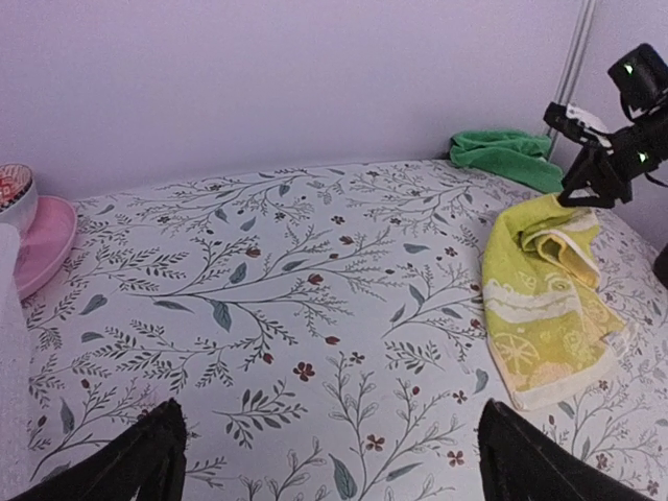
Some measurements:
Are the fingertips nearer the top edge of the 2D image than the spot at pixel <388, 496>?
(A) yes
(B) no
(A)

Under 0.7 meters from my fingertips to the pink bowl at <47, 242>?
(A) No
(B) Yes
(B)

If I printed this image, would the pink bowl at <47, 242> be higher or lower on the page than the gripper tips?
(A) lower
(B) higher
(B)

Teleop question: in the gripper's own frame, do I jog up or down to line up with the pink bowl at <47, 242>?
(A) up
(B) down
(B)

